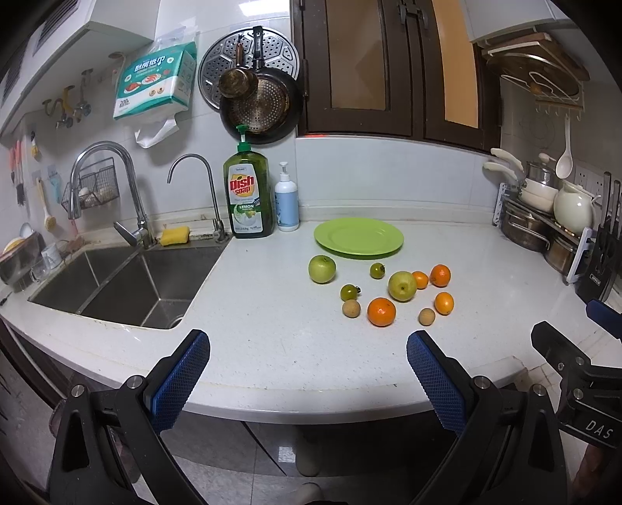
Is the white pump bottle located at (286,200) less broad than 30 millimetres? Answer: no
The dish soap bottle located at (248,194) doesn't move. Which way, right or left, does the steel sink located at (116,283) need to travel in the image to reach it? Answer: right
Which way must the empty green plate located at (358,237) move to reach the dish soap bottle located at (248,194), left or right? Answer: left
